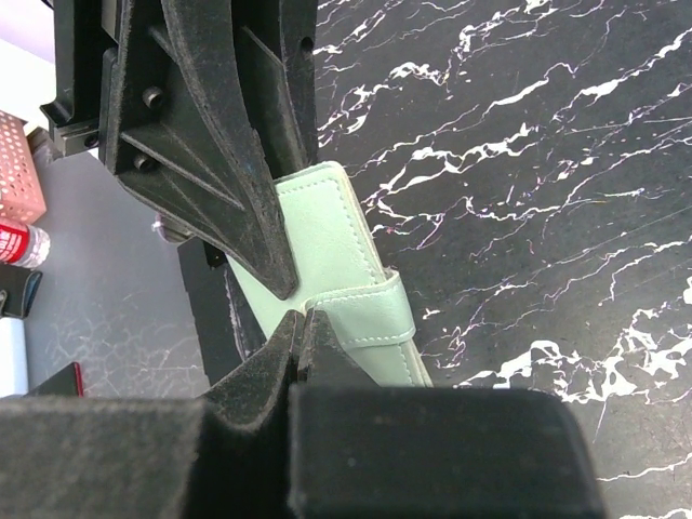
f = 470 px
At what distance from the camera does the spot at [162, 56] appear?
Around 14.1 centimeters.
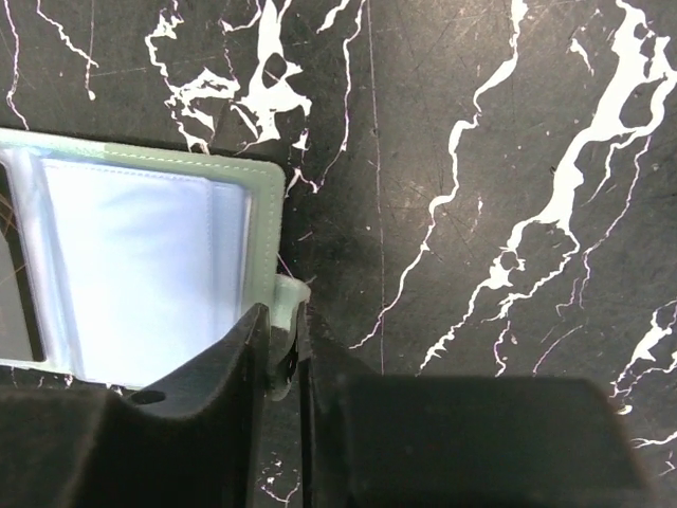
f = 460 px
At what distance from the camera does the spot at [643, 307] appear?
Around 17.1 centimeters.
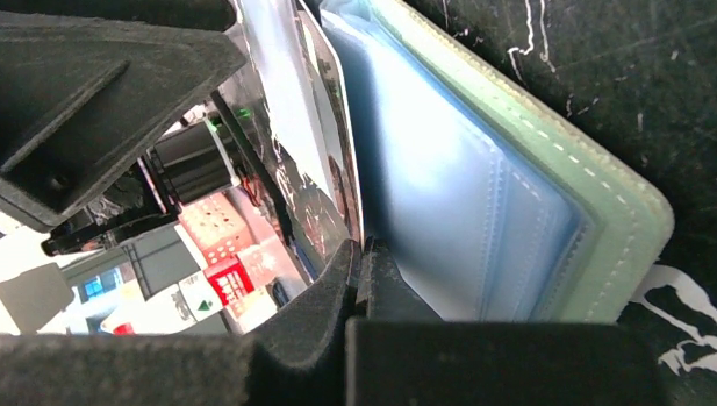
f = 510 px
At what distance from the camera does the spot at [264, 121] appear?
Around 29.0 centimeters.
